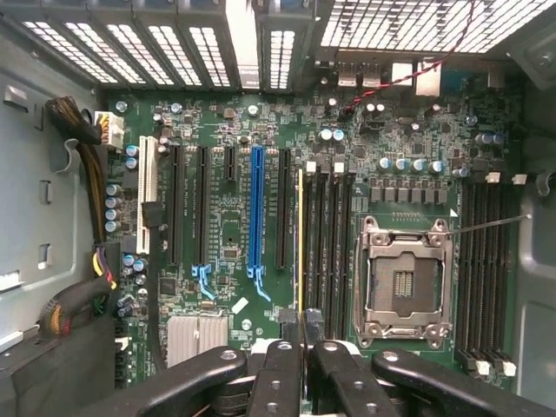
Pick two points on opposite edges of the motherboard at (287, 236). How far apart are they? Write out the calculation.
Actual size ≈ 31.9 cm
Opposite edges: (109, 236), (516, 236)
Size in pixels = 516 - 109 = 407 px
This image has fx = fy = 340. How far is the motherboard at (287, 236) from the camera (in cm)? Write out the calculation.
Depth = focal length * actual size / size in pixels = 340 * 31.9 / 407 = 26.6 cm
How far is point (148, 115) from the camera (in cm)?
26.0
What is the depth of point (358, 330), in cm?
26.4
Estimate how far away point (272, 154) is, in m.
0.26
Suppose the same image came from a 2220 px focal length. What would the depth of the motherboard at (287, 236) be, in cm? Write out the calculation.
Depth = focal length * actual size / size in pixels = 2220 * 31.9 / 407 = 174.0 cm
